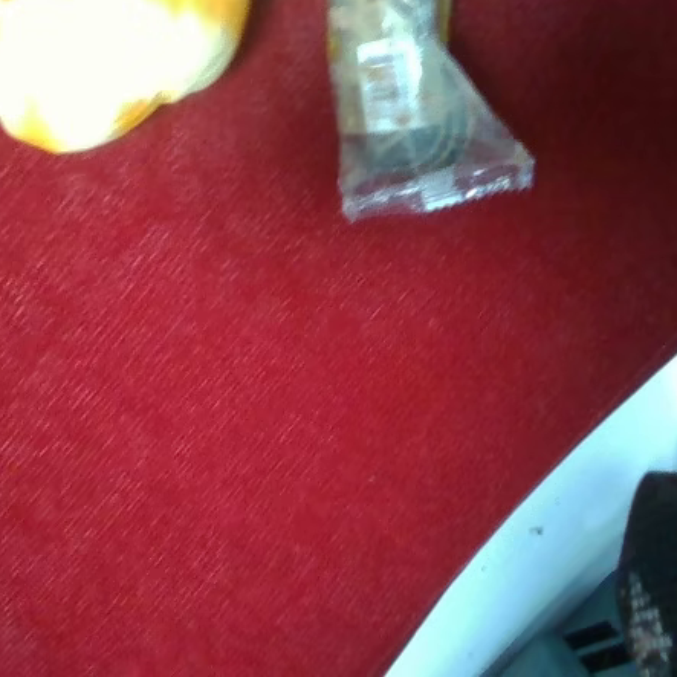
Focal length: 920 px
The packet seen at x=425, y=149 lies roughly 17.0 centimeters from the fingertips.
